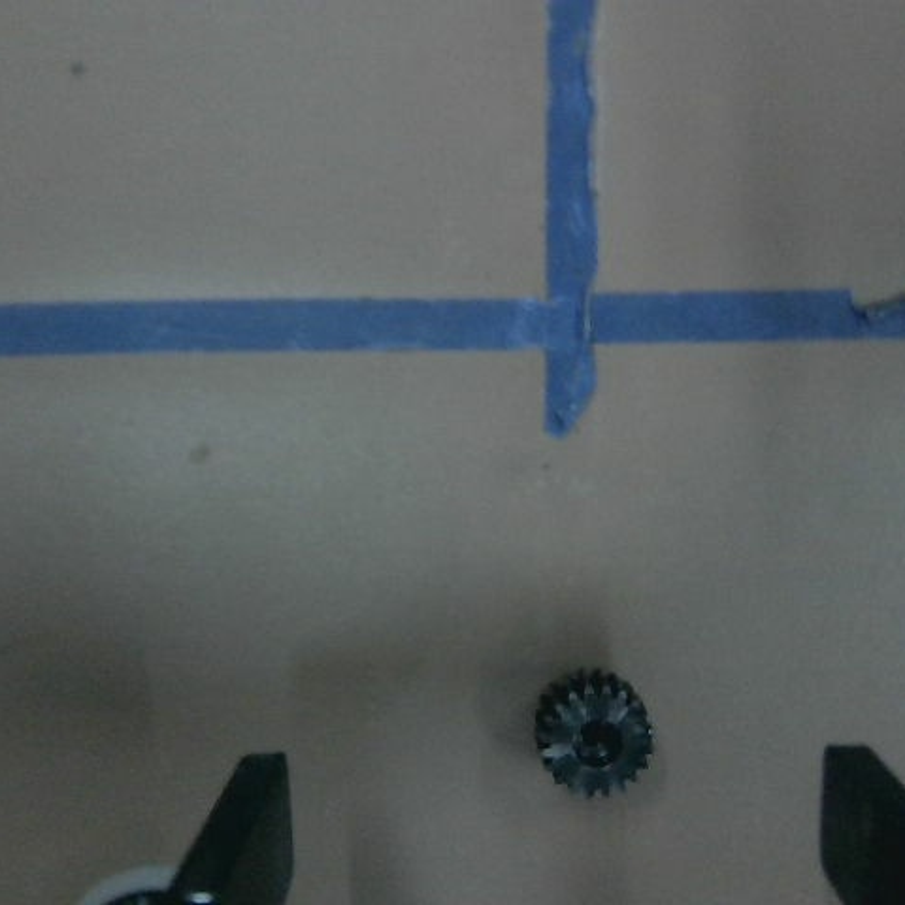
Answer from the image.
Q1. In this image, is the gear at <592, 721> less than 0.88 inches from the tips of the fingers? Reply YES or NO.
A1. YES

